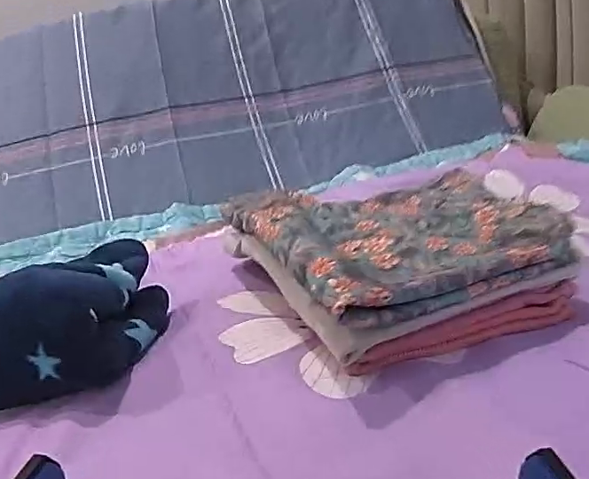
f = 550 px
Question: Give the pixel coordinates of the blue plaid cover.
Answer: (x=160, y=116)

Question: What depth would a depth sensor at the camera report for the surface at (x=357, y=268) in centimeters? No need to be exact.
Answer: ~36 centimeters

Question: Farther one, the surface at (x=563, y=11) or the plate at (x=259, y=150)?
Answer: No plate visible

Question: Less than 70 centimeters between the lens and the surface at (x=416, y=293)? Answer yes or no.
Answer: Yes

